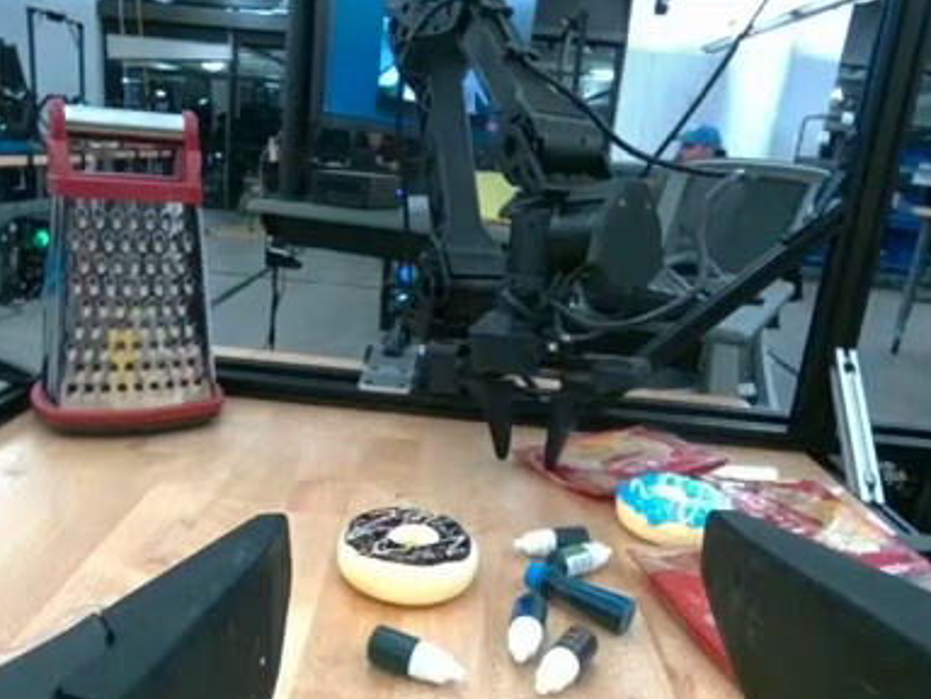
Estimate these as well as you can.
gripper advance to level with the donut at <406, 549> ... 0.30m
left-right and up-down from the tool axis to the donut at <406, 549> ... 0.02m to the left and 0.18m down
